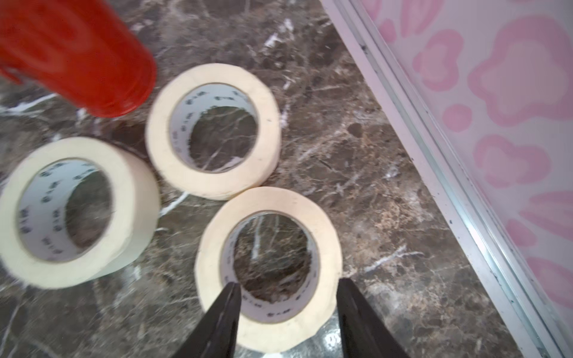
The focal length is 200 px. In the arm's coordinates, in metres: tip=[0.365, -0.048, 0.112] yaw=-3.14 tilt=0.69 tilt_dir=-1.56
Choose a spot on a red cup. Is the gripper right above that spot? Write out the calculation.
Red cup: at (70, 52)
Going straight down, the gripper lands at: (285, 261)
Gap right in the image: about -0.162 m
Gap up in the image: about 0.145 m
Image right, in the arm's axes = (cos(yaw), sin(yaw)) = (cos(-3.14), sin(-3.14)) = (-1.000, -0.002)
Image up, in the arm's axes = (-sin(yaw), cos(yaw)) = (0.002, -1.000)
Move = gap right * image right + gap up * image up = -0.162 * (-1.000, -0.002) + 0.145 * (0.002, -1.000) = (0.162, -0.145) m
Target = tip + move = (0.365, -0.048) + (0.162, -0.145) = (0.527, -0.193) m
Length of the move = sqrt(0.162^2 + (-0.145)^2) = 0.217 m
Lined up (within 0.02 m)? 0.217 >= 0.02, so no
